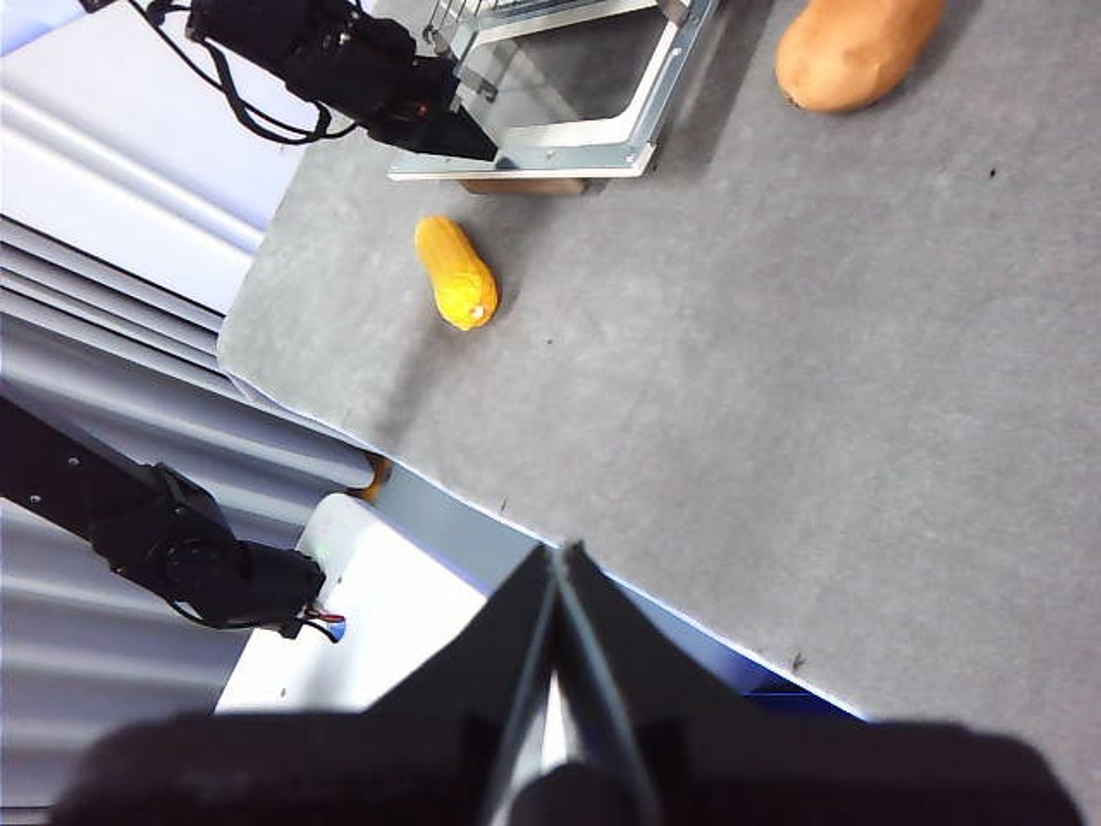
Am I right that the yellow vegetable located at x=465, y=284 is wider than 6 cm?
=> No.
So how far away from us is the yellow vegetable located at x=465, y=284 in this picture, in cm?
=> About 55.8 cm.
